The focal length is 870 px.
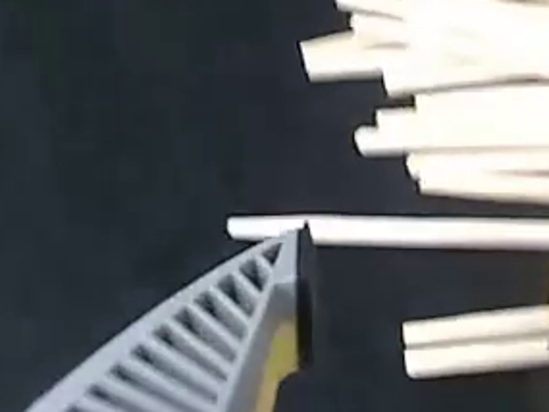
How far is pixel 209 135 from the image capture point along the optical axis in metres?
0.217

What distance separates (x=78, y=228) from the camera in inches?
8.50

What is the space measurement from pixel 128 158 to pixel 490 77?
0.300 ft

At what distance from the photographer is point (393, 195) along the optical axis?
0.676 feet

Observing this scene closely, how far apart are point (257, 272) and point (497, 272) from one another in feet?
0.304

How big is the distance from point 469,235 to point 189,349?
11.1 cm

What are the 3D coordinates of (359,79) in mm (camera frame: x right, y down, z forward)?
(21, -31, 216)

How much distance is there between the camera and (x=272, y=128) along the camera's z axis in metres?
0.215

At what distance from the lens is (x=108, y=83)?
0.226 meters

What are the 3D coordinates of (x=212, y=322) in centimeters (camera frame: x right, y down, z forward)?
(-0.7, 1.4, 10.8)

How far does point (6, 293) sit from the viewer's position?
0.214 metres

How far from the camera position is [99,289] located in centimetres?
21.1

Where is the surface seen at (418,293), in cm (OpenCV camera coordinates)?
(3.3, 2.0, 19.9)

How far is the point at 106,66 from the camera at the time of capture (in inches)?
8.96

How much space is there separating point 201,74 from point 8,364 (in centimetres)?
8.1

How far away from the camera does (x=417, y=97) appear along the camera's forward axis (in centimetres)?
21.2

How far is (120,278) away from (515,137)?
0.098 metres

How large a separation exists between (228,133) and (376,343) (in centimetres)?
6.2
